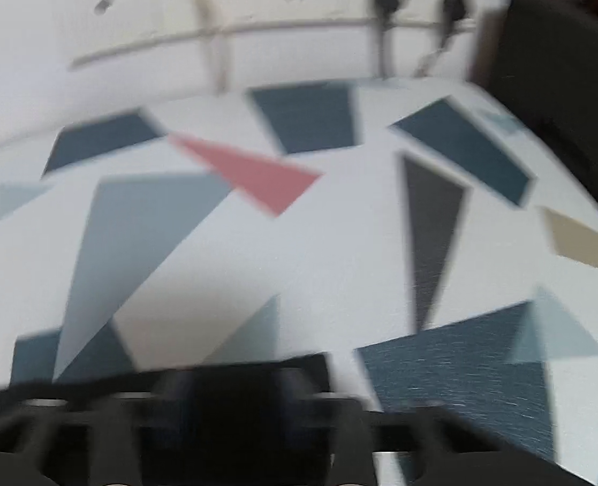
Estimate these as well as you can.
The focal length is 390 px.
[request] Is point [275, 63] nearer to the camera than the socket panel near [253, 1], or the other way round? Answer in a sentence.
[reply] Of the socket panel near [253, 1] and point [275, 63], the lower depth value goes to the socket panel near [253, 1].
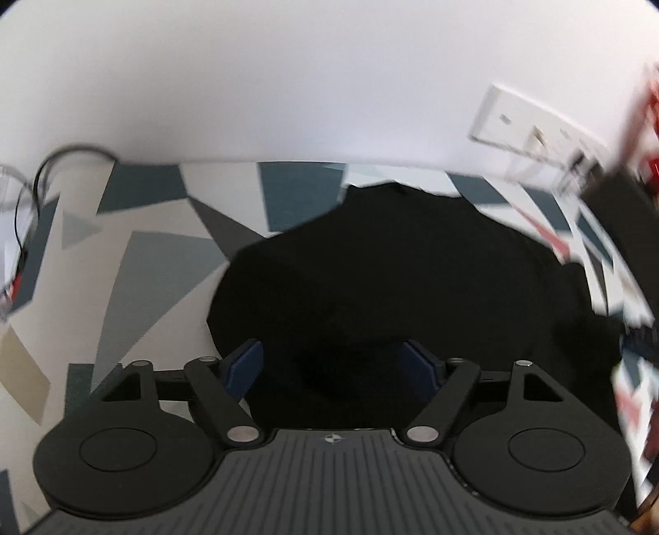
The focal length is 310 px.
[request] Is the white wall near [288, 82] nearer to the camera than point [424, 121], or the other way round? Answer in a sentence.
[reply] Of point [424, 121] and the white wall near [288, 82], the lower depth value goes to the white wall near [288, 82].
